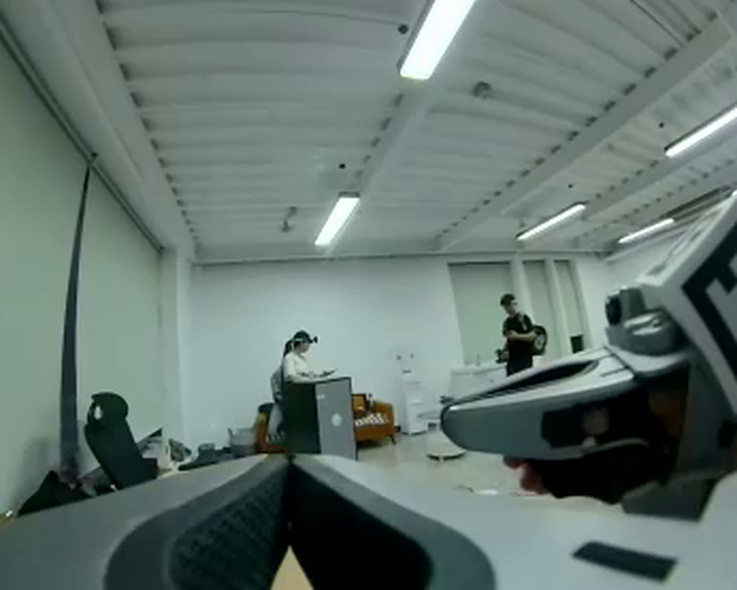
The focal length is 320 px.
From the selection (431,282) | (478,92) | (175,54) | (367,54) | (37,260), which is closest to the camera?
(37,260)

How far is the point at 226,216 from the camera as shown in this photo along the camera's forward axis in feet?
11.256

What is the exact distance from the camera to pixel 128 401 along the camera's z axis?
1983 mm

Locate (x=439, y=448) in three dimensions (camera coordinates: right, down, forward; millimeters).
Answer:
(831, 1668, 3409)

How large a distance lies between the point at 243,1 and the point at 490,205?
3703 millimetres

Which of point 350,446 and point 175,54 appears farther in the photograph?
point 350,446

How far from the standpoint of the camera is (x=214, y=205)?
314.2 cm

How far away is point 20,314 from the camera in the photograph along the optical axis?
87.7 centimetres

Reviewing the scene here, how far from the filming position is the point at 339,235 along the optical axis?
4.374m

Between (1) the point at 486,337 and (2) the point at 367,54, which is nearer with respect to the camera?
(2) the point at 367,54

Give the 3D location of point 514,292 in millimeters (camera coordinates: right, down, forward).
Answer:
(2777, -38, 6107)

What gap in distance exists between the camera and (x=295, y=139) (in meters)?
2.410

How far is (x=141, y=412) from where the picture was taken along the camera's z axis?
2.206 metres

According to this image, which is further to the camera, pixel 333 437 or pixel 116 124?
pixel 333 437

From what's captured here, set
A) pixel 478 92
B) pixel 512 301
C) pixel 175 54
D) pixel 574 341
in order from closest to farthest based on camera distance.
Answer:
pixel 175 54 → pixel 478 92 → pixel 512 301 → pixel 574 341

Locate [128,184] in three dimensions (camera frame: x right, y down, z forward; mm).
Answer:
(-1795, -880, 1927)

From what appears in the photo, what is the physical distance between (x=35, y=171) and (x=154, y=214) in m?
1.541

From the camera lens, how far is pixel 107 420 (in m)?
1.165

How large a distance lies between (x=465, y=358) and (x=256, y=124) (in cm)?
465.8

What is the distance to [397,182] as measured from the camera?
3.386 m

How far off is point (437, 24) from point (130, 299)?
113.15 inches

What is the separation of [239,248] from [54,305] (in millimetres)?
3289

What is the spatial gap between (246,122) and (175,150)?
2.159 ft
